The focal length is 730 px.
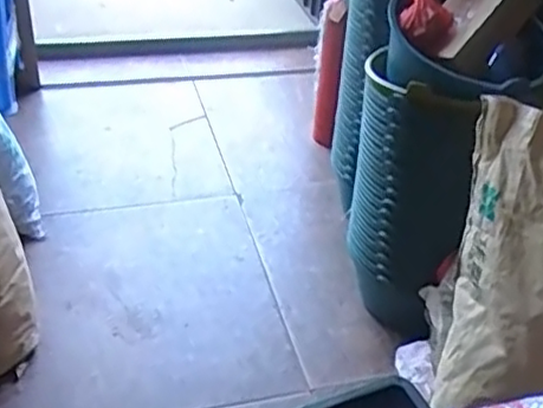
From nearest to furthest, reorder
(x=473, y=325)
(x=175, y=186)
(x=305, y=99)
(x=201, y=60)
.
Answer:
(x=473, y=325) → (x=175, y=186) → (x=305, y=99) → (x=201, y=60)

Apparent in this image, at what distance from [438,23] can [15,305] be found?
888 mm

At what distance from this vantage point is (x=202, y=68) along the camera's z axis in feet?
8.35

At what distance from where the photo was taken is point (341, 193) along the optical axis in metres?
1.78

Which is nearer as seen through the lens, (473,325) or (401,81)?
(473,325)

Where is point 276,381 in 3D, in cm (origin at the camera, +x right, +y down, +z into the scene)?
(0.9, 34.1, 140.8)

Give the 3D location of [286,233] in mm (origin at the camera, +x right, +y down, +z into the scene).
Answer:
(38, 73, 1791)

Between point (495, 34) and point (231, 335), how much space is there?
76.5 cm

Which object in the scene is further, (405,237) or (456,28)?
(405,237)

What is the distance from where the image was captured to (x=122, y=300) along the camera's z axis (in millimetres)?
1516

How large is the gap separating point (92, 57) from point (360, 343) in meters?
1.42

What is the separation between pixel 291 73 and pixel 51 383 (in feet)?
4.74

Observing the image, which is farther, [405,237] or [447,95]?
[405,237]

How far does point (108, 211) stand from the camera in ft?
5.90

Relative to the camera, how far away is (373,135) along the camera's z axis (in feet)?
4.15

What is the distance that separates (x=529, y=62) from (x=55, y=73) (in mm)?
1600

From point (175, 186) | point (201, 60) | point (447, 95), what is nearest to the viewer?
point (447, 95)

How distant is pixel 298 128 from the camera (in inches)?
88.81

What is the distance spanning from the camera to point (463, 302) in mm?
995

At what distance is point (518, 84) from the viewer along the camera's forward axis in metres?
1.12

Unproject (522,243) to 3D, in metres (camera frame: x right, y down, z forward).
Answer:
(0.313, 0.049, 0.900)

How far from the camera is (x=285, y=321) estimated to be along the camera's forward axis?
1507 millimetres

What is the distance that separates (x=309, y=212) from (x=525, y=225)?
0.97 metres
